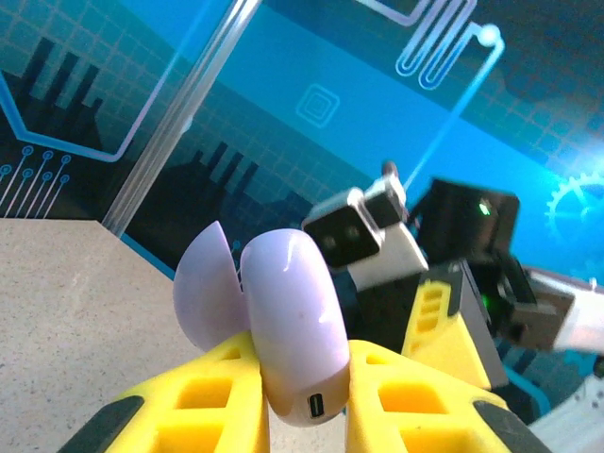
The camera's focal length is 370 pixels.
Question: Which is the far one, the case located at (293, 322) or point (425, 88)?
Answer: Point (425, 88).

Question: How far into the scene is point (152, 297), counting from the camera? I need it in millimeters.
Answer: 662mm.

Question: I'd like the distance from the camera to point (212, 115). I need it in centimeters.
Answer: 82.2cm.

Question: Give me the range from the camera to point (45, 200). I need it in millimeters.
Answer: 668mm.

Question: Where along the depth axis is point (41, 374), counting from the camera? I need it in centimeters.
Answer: 39.1cm.

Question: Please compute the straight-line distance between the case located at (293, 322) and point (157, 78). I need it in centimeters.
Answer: 78.8cm.

